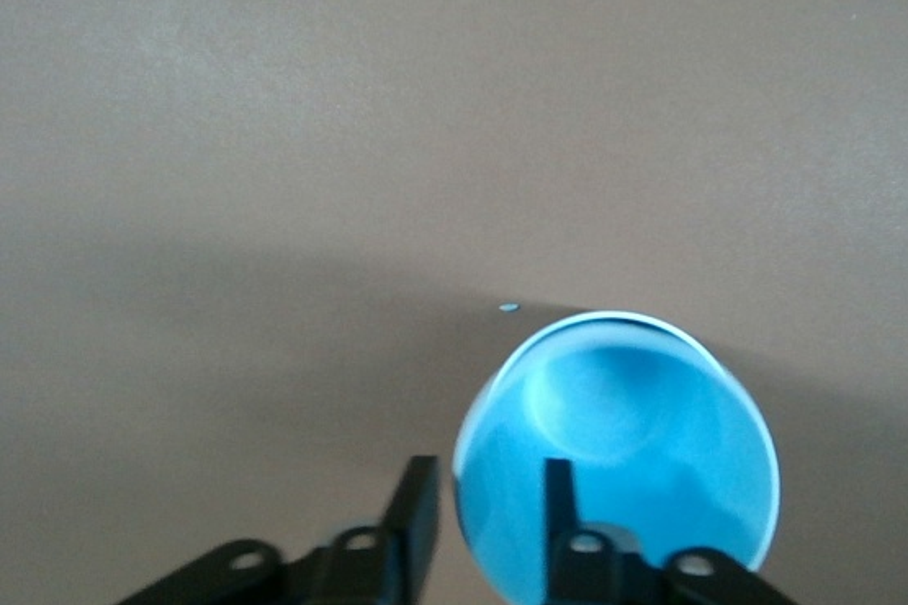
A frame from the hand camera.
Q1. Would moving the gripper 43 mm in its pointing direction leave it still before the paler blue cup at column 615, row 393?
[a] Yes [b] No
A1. [a] Yes

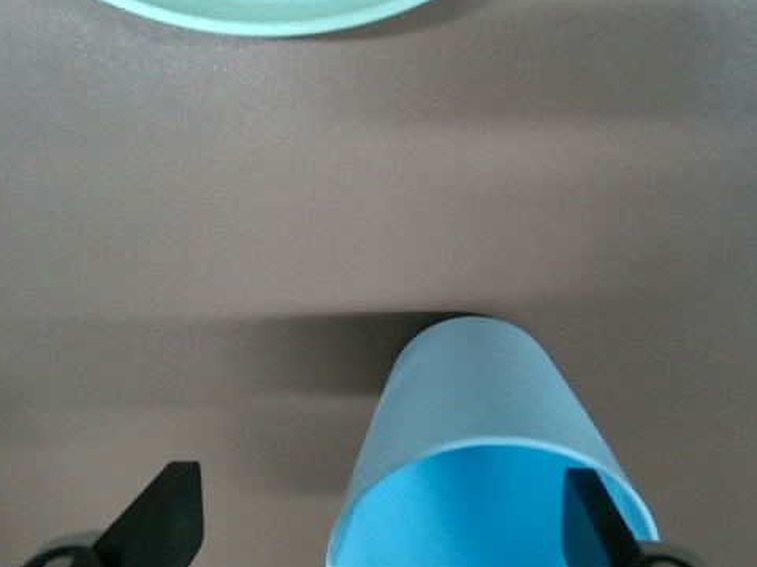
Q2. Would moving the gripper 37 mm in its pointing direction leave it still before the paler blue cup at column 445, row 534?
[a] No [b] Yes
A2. [a] No

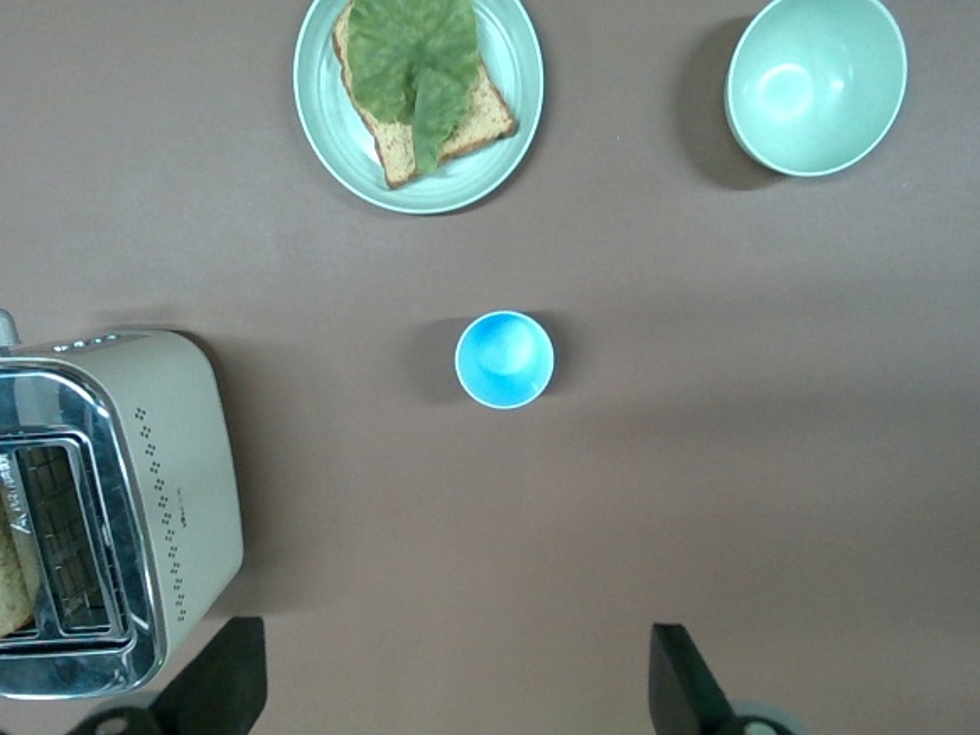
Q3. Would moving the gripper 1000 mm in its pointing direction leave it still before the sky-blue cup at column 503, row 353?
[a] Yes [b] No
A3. [b] No

